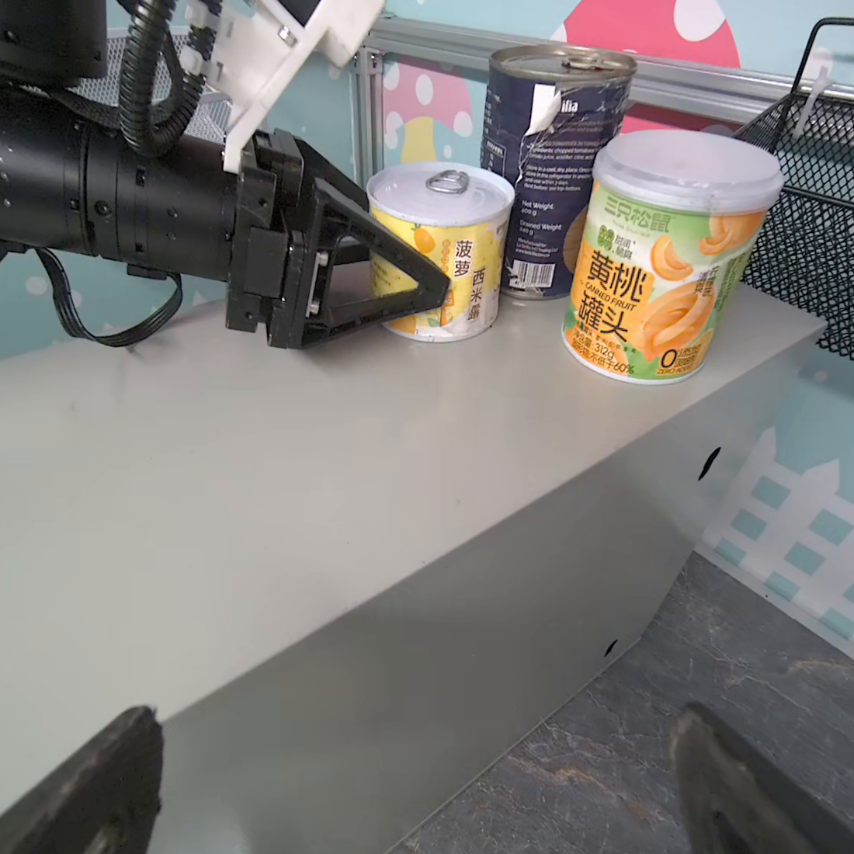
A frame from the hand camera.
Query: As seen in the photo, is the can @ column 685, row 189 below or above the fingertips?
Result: above
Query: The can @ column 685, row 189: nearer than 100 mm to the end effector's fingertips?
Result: no
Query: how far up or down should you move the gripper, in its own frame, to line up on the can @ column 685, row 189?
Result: up by 80 mm
